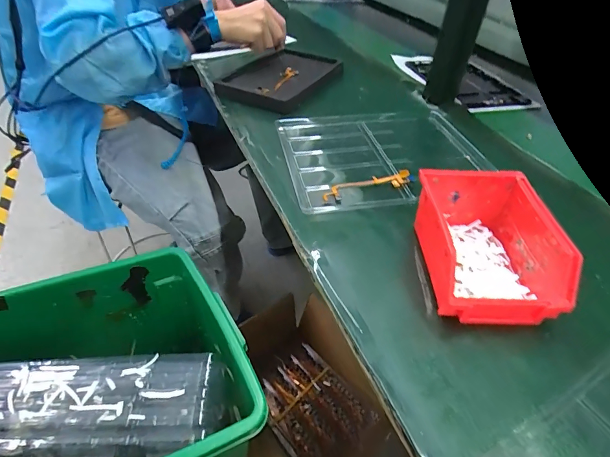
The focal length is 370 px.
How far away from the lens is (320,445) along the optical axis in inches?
28.58

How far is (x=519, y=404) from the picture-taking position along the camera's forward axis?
0.276 meters

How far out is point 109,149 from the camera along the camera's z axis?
32.67 inches

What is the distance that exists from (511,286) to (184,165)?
2.246ft

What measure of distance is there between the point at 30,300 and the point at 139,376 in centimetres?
20.5

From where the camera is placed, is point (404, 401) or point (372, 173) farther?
point (372, 173)

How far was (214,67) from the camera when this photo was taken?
0.798 metres

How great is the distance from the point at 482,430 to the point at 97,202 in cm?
91.3

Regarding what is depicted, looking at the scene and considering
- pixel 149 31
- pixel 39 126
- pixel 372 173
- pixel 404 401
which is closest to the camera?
pixel 404 401

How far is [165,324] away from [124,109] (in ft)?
1.809

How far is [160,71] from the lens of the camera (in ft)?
2.162

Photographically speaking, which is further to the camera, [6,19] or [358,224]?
[6,19]

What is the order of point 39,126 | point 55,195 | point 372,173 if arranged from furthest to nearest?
point 55,195 > point 39,126 > point 372,173

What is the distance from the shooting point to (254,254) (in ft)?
4.706

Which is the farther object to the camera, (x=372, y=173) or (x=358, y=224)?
(x=372, y=173)

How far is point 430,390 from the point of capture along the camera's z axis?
0.935ft

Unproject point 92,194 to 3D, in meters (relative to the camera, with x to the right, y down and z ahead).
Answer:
(-0.506, -0.081, 0.879)

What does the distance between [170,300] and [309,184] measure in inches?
12.84

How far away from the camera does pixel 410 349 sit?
0.311 meters

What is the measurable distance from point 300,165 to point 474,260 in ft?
0.829

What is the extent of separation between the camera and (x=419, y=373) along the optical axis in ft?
0.967

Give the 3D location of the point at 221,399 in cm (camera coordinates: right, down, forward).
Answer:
(-11.9, 24.4, 52.4)

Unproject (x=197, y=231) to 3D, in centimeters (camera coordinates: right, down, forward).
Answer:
(-20.7, 0.6, 71.1)
